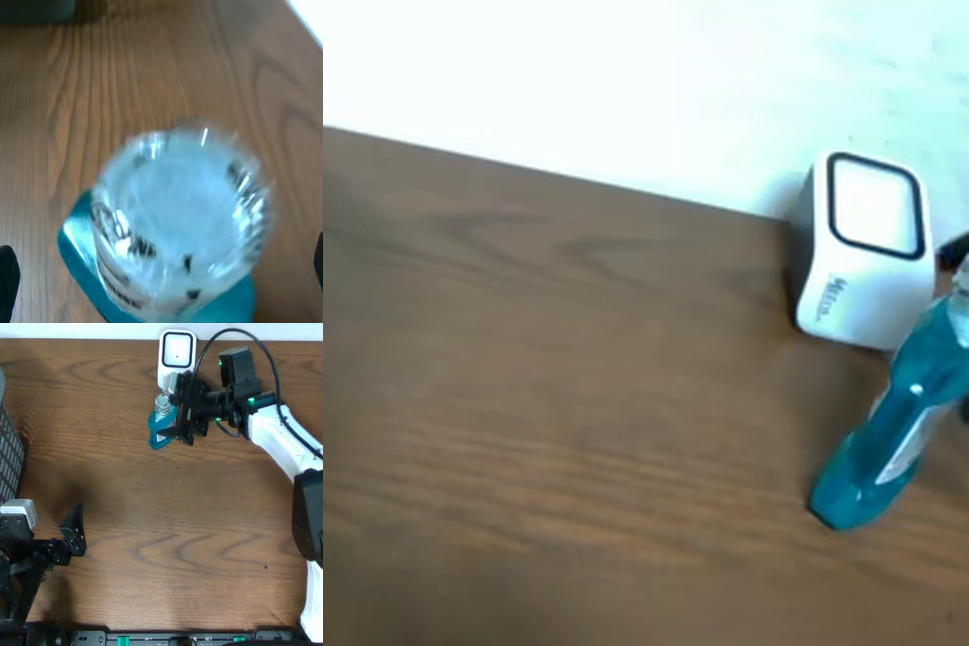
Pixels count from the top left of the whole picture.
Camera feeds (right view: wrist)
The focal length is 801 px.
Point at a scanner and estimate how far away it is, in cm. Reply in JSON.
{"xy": [870, 251], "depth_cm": 52.9}
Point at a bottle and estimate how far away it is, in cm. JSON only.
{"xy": [911, 394], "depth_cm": 36.4}
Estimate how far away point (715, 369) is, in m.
0.500
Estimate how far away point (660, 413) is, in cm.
45.9
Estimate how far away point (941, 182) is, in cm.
65.1
